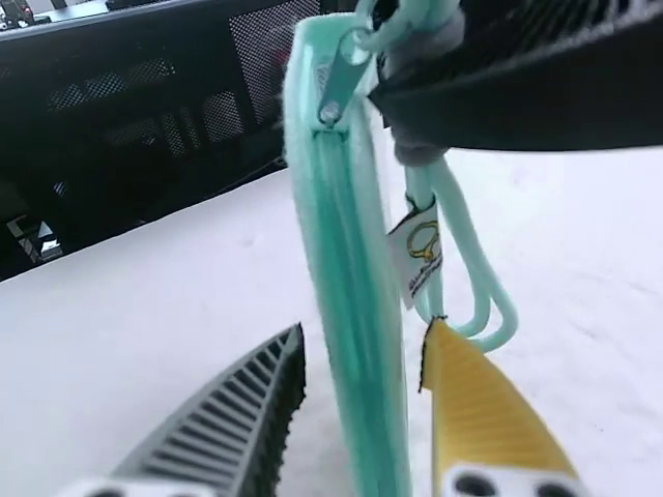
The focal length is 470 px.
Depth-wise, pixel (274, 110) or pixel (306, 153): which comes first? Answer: pixel (306, 153)
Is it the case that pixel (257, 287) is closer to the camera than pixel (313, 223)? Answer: No
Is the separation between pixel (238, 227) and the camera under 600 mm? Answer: Yes
